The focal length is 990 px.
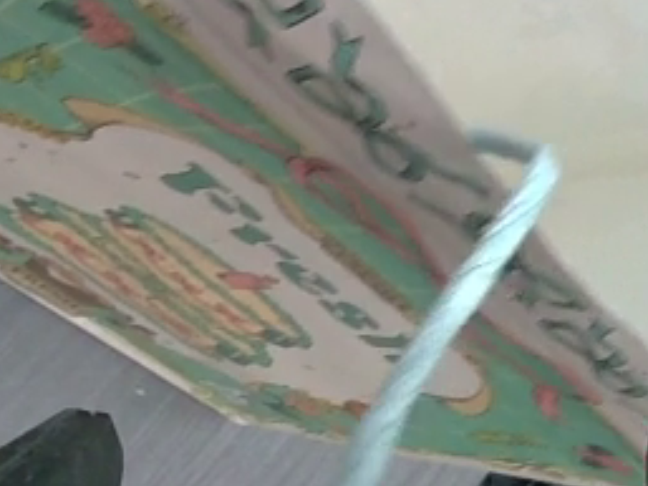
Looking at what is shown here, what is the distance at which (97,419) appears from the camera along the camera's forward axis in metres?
0.143

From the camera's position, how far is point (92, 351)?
39.7 centimetres

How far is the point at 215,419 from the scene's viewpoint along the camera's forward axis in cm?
42.6

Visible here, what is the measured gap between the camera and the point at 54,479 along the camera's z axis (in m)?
0.122

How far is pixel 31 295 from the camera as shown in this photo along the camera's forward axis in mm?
382

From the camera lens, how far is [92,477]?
0.451 ft

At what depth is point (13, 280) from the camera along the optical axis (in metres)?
0.367
